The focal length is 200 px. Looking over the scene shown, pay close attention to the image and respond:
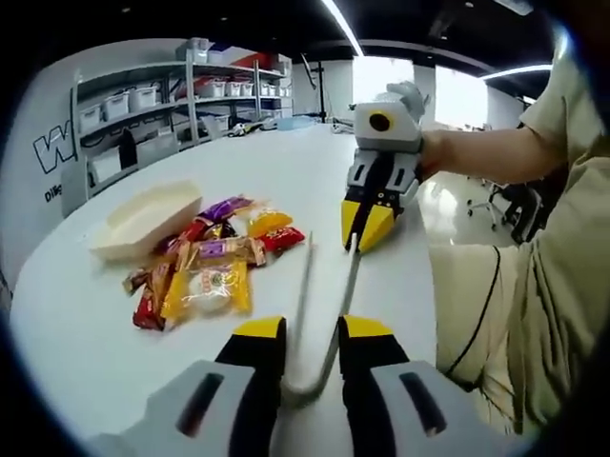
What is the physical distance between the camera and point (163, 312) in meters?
0.112

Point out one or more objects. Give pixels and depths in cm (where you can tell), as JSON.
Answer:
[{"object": "white table", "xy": [76, 324]}, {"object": "white container", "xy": [143, 220], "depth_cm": 25.3}]

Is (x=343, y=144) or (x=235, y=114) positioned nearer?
(x=343, y=144)

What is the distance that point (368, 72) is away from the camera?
3.860m

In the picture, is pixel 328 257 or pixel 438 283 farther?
pixel 438 283

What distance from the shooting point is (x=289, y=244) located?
19.2cm

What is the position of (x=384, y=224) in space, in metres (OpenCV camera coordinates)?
(0.070, -0.004, 0.179)

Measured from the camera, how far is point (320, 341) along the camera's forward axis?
0.378 feet

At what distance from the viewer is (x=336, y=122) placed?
3.304ft

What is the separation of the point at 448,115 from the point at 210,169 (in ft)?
18.375

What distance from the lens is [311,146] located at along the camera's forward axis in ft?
2.106

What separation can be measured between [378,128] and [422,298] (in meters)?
0.172

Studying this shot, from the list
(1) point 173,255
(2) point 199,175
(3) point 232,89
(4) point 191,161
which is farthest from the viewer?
(3) point 232,89

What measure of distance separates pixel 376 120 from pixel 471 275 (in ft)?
0.744

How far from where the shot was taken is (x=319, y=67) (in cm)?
160.0

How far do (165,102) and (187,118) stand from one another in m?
0.456

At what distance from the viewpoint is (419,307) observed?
0.128 meters

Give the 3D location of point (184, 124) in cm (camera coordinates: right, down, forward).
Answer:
(-176.4, -147.3, 216.0)
